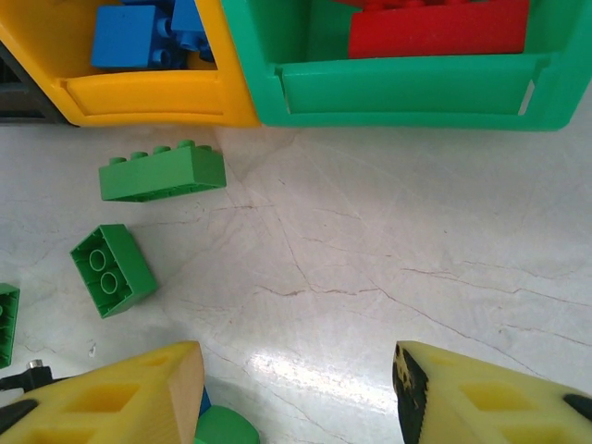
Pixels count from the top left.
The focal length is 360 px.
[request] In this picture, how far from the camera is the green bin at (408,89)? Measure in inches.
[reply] 5.4 inches.
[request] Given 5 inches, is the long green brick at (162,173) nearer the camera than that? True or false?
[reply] False.
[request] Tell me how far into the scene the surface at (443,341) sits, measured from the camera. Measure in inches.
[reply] 6.8 inches.
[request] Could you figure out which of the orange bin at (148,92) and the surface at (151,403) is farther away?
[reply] The orange bin at (148,92).
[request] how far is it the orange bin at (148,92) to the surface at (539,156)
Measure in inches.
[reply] 7.2 inches.
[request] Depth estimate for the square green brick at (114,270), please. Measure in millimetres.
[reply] 219 millimetres.
